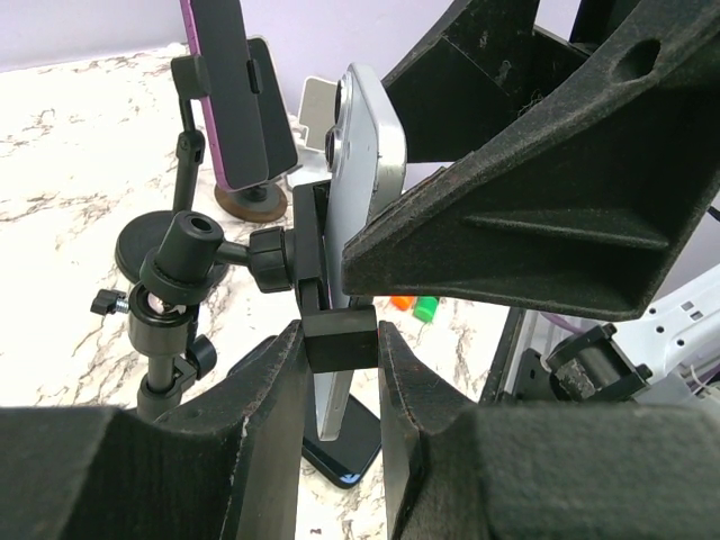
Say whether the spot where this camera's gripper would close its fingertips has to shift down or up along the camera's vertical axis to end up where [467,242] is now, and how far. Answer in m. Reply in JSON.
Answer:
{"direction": "up", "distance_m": 0.027}

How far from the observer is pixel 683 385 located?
678mm

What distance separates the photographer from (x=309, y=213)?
0.18m

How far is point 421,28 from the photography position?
632 millimetres

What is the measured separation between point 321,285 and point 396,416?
0.08 meters

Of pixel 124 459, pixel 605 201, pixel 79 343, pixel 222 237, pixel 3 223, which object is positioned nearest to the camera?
pixel 124 459

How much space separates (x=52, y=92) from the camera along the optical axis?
55.9 cm

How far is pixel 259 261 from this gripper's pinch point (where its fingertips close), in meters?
0.05

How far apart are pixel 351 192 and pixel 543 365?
1.689 ft

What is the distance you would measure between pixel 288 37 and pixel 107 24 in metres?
0.27

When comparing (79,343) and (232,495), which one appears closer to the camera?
(232,495)

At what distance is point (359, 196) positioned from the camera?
12.5 cm

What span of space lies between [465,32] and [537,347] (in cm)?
53.3

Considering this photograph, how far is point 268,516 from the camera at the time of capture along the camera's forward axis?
8.1 centimetres

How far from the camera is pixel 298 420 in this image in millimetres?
117

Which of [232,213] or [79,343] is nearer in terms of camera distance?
[79,343]

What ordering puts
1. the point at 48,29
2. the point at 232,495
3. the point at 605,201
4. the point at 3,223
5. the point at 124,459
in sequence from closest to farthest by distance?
the point at 124,459 → the point at 232,495 → the point at 605,201 → the point at 3,223 → the point at 48,29

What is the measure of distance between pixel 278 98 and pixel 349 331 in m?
0.44

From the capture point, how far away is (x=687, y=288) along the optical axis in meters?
0.39

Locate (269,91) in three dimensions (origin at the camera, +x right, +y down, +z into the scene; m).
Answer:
(-0.106, -0.206, 0.492)

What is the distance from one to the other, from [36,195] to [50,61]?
276 millimetres

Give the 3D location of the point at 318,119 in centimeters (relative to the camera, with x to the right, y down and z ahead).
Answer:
(-6.3, -21.7, 61.5)

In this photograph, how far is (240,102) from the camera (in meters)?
0.34

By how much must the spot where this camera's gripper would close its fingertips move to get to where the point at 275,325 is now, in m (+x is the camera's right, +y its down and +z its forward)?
(-0.086, 0.033, 0.311)

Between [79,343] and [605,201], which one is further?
[79,343]

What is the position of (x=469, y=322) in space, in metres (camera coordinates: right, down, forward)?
(0.141, 0.062, 0.586)

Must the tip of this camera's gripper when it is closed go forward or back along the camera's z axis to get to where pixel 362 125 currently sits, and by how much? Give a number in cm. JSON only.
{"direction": "back", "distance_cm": 2.7}
